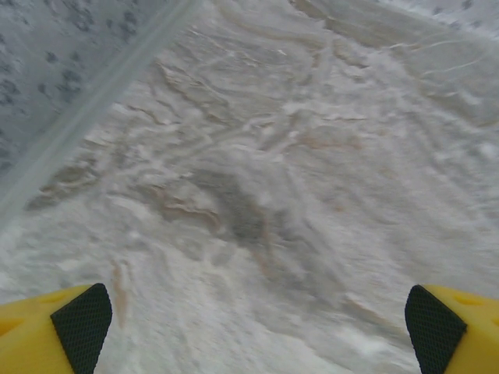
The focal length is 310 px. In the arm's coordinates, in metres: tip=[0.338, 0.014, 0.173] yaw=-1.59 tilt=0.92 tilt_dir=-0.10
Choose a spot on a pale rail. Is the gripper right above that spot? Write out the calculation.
Pale rail: pixel (93, 108)
Going straight down, the gripper lands at: (238, 325)
Error right in the image: about -0.155 m
Error up in the image: about 0.205 m
Image right, in the arm's axes = (cos(yaw), sin(yaw)) = (cos(-1.59), sin(-1.59)) = (-0.019, -1.000)
Image up, in the arm's axes = (-sin(yaw), cos(yaw)) = (1.000, -0.019)
Move = error right * image right + error up * image up = -0.155 * (-0.019, -1.000) + 0.205 * (1.000, -0.019) = (0.208, 0.151) m
New position = tip + move = (0.338, 0.014) + (0.208, 0.151) = (0.546, 0.165) m
Distance to move = sqrt(0.208^2 + 0.151^2) = 0.257 m
Lined up (within 0.02 m)? 0.257 >= 0.02, so no
